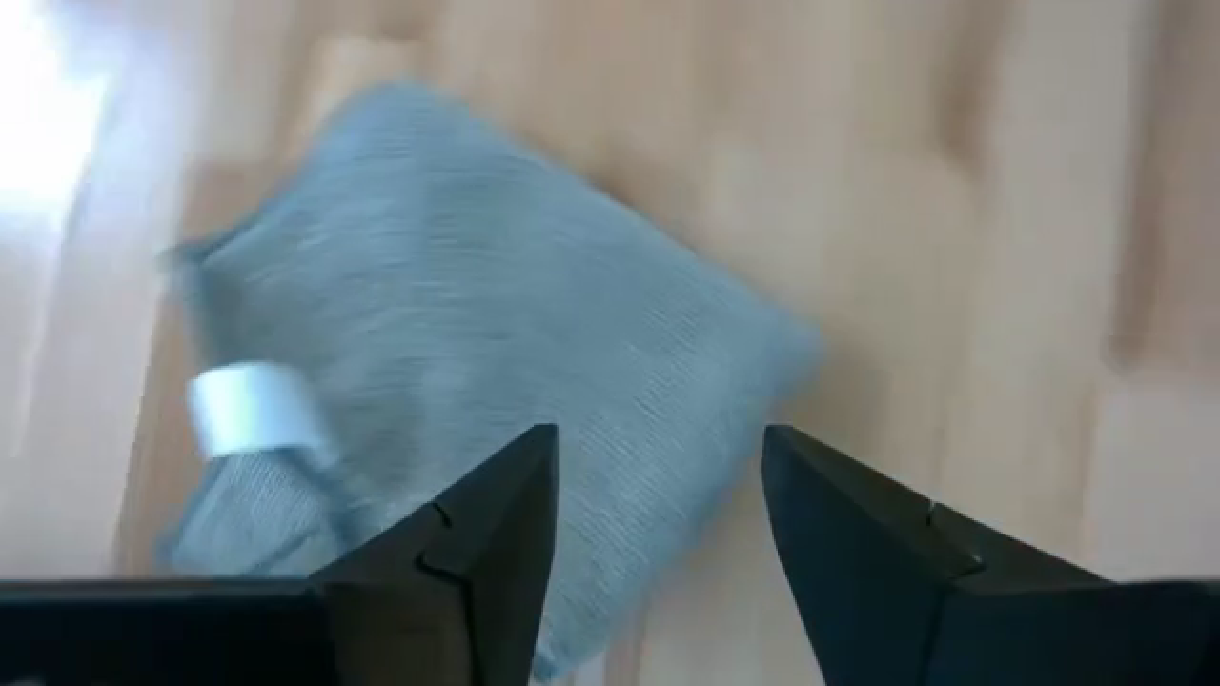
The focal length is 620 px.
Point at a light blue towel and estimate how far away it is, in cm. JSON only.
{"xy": [481, 305], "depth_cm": 20.4}
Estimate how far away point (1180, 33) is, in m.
0.193
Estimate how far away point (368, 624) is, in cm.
3.9
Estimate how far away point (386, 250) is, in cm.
20.9
